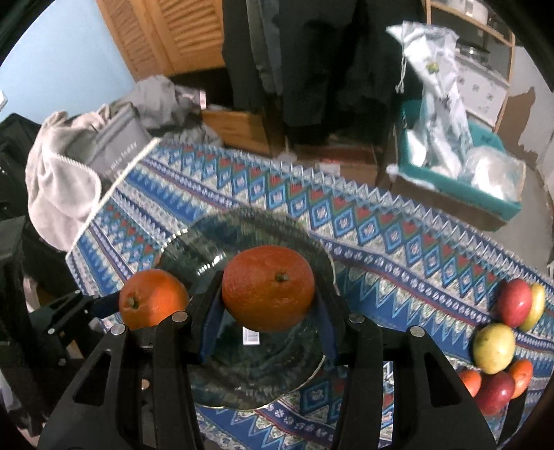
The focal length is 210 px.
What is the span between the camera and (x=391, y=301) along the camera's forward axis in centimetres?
20.4

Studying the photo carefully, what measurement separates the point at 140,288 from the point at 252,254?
0.357 feet

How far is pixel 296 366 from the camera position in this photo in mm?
190

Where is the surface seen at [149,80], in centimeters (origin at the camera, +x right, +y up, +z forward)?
(-47.0, 57.1, 60.7)

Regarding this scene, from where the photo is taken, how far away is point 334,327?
0.236ft

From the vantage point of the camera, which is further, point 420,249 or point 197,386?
point 420,249

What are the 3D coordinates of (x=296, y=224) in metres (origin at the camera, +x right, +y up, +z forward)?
(0.035, -0.001, 0.254)

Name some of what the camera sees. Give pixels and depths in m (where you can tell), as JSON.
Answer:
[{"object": "blue patterned tablecloth", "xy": [381, 249], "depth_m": 0.232}, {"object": "bright orange", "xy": [152, 303], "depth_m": 0.137}, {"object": "bag", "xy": [87, 156]}, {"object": "teal bin", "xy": [461, 180]}]

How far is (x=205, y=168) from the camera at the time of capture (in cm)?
37.6

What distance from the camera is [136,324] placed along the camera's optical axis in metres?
0.130

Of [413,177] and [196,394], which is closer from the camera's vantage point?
[196,394]

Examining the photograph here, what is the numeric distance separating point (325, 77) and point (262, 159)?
0.262 m

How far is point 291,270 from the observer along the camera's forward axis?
0.300 ft

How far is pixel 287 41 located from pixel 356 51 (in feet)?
0.559

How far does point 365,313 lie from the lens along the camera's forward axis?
20.1 centimetres

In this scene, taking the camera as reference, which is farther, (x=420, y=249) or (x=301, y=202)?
(x=301, y=202)

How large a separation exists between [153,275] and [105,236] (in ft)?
1.082

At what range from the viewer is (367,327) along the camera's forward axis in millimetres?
67
